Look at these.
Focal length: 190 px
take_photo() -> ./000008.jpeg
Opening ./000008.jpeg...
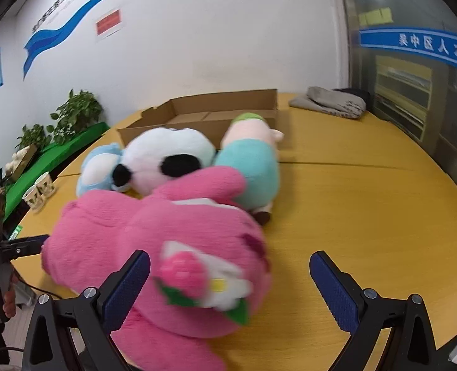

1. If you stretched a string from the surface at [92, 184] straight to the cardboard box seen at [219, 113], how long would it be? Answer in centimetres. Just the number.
52.7
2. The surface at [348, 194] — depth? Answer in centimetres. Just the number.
29.5
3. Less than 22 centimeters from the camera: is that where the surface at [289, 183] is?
no
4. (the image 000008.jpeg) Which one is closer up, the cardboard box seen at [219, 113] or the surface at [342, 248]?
surface at [342, 248]
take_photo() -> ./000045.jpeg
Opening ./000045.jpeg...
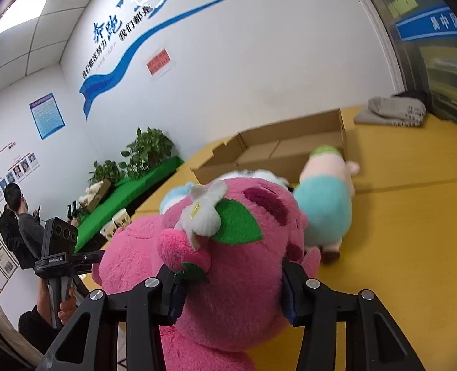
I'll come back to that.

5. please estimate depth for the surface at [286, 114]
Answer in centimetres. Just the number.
104.7
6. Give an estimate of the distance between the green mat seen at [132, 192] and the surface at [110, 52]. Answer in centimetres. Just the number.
137.2
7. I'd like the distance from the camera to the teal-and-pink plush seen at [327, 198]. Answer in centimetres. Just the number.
23.5
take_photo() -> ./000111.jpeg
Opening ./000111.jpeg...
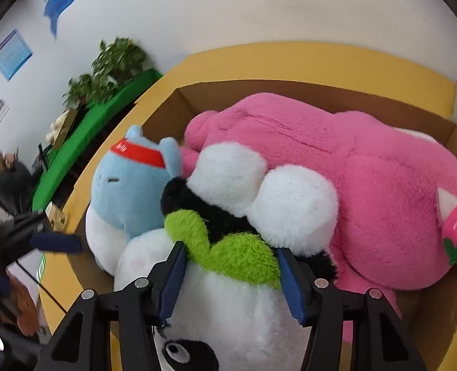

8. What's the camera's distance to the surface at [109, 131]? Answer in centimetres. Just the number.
92.9
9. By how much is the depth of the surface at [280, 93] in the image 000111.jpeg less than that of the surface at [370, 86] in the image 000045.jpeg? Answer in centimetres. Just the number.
50.3
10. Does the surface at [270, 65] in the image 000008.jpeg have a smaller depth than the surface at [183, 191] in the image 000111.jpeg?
no
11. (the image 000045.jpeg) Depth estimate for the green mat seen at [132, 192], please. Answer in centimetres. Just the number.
121.3
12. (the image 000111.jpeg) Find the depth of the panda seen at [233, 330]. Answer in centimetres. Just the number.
6.6
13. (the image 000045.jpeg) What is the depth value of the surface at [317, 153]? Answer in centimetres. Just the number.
31.5
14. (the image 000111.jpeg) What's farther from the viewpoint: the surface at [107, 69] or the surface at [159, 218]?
surface at [107, 69]
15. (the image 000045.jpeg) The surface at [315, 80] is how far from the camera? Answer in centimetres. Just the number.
85.9
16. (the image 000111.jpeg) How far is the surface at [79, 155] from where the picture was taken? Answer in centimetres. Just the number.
78.6
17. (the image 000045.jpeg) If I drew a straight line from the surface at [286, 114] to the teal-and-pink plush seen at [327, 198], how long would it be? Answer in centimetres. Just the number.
94.6
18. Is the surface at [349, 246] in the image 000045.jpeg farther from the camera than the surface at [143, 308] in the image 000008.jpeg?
yes
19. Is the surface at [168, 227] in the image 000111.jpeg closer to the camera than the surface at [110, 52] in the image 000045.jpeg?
yes
